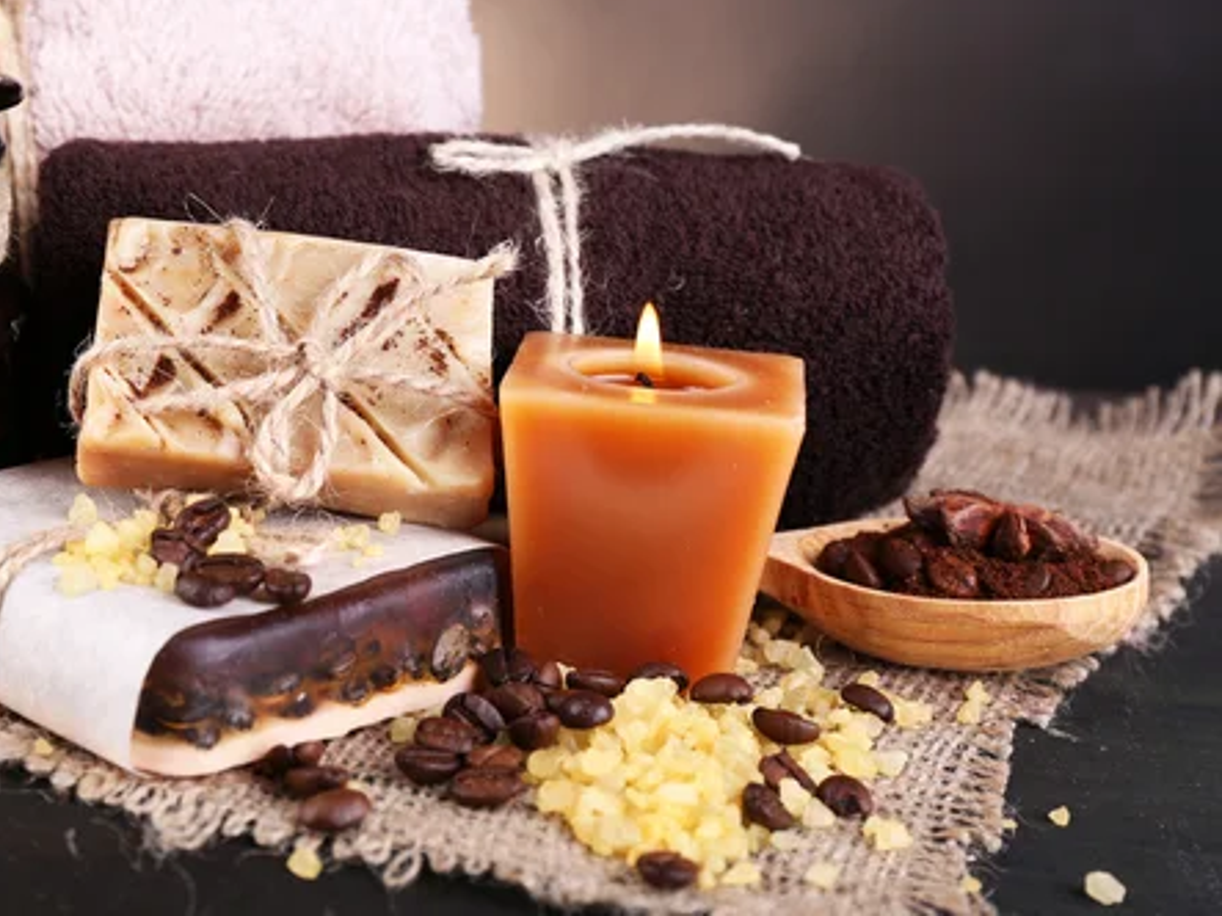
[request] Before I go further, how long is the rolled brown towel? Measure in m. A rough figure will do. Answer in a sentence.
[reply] I make the rolled brown towel about 0.19 meters.
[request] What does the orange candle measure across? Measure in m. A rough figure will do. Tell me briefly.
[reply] The orange candle: about 0.05 meters.
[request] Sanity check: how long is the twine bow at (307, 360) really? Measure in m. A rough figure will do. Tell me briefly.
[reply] Roughly 0.09 meters.
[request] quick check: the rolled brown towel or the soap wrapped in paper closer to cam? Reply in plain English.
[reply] The soap wrapped in paper, by the look of it.
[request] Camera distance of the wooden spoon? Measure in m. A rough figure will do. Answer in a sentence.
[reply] I'd say 0.64 meters.
